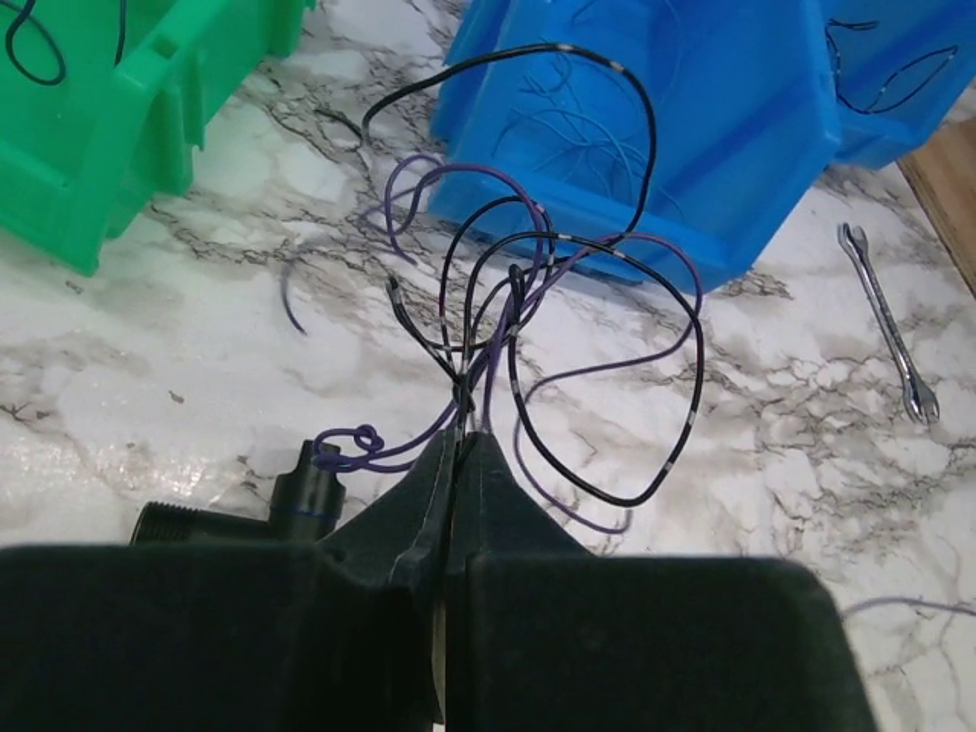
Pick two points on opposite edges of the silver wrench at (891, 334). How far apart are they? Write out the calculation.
True size ≈ 15.2 cm
Edge pixels: (843, 225), (931, 425)
Size in pixels = √((931 - 843)² + (425 - 225)²) = 219 px
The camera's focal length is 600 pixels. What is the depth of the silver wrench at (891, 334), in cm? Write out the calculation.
Distance from the camera = focal length × true size / size in pixels = 600 × 15.2 / 219 = 41.6 cm
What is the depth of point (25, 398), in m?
0.200
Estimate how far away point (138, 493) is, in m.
0.206
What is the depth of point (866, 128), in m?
0.376
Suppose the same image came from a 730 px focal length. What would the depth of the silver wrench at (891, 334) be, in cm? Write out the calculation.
Distance from the camera = focal length × true size / size in pixels = 730 × 15.2 / 219 = 50.7 cm
